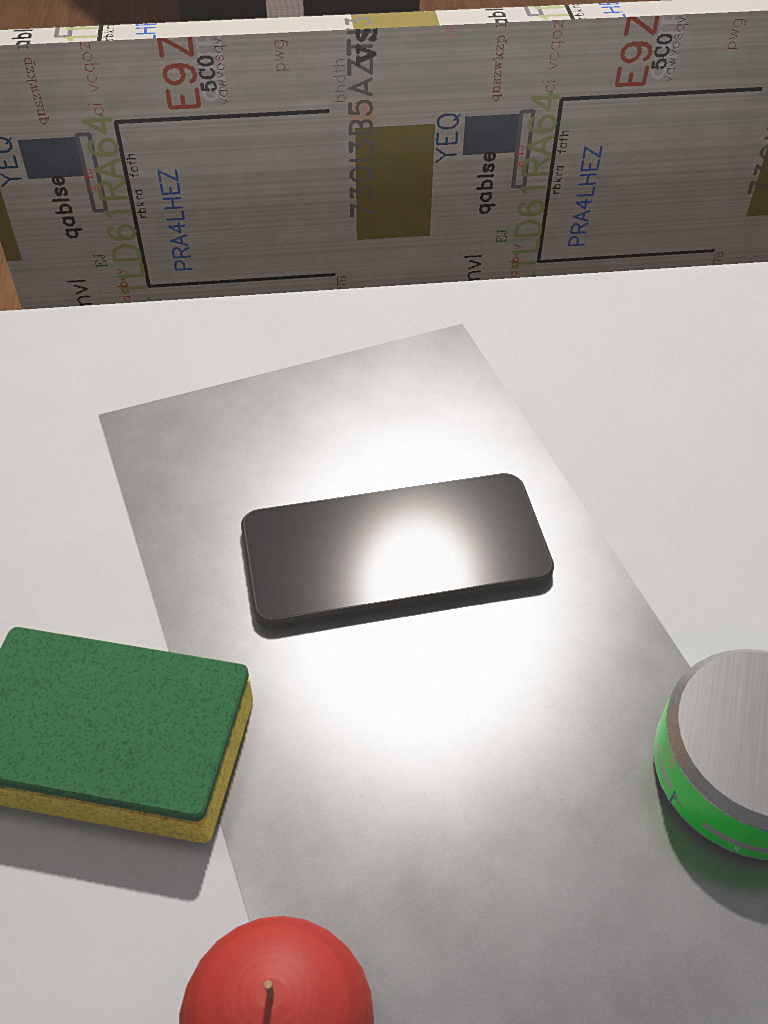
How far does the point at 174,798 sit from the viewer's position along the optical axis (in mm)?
422

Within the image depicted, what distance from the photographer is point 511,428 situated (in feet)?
1.957

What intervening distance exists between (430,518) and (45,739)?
0.706 feet

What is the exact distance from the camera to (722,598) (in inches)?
20.57

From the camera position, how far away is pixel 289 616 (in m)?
0.503

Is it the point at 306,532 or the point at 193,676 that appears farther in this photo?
the point at 306,532

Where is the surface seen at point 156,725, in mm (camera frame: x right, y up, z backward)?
(-96, -90, -443)

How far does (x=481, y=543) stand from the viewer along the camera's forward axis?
53.2 cm

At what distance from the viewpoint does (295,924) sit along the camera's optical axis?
0.368 m

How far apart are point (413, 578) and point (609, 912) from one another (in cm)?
17.7

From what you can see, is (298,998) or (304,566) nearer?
(298,998)

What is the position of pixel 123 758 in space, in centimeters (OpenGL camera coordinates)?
(-10.7, -10.1, -43.3)

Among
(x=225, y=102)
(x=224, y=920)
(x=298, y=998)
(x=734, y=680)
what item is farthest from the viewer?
(x=225, y=102)

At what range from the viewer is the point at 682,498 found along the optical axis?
1.852ft

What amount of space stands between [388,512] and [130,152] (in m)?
0.334

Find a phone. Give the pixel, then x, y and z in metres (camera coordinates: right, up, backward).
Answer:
(393,550), at (0.005, -0.019, -0.529)

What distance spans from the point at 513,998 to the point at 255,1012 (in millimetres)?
112

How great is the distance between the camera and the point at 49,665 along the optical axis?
0.461 metres
